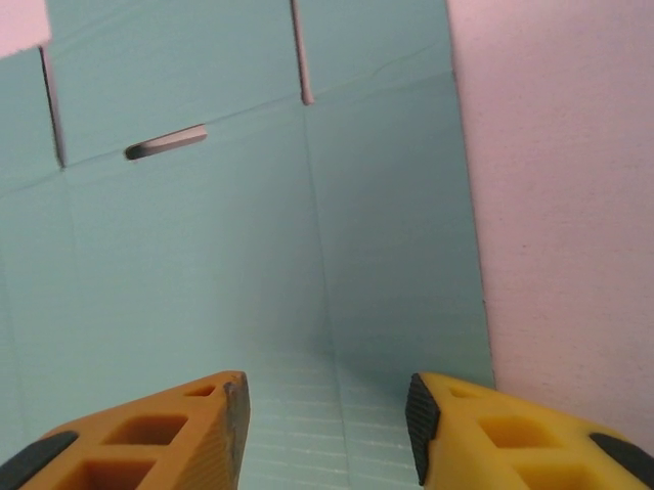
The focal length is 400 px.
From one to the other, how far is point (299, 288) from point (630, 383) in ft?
0.244

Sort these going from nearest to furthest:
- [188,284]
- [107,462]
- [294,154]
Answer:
[107,462] → [294,154] → [188,284]

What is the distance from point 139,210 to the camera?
0.139m

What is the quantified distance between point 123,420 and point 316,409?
52mm

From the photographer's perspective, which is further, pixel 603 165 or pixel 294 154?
pixel 294 154

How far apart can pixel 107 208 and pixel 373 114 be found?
108mm

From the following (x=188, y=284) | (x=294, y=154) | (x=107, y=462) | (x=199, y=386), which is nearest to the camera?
(x=107, y=462)

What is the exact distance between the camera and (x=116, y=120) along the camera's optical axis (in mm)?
142

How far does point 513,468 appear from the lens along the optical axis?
0.187 ft

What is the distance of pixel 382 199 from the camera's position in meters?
0.095

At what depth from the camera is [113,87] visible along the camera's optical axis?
14.2 centimetres

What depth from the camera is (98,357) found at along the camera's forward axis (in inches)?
6.21

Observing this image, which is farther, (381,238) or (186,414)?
(381,238)

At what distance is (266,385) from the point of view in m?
0.115

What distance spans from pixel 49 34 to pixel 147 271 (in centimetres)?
11.3

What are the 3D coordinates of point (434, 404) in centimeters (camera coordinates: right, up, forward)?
(2.1, -3.1, 7.7)

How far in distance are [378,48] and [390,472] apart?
0.103m

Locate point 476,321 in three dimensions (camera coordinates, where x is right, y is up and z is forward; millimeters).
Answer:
(32, -17, 86)

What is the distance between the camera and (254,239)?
0.114 metres

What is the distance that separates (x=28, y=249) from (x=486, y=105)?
19.9 centimetres

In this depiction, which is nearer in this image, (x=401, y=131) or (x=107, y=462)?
(x=107, y=462)

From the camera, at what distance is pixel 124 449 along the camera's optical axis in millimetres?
61

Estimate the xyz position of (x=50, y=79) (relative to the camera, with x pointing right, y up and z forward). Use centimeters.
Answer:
(-11.4, 6.8, 16.3)
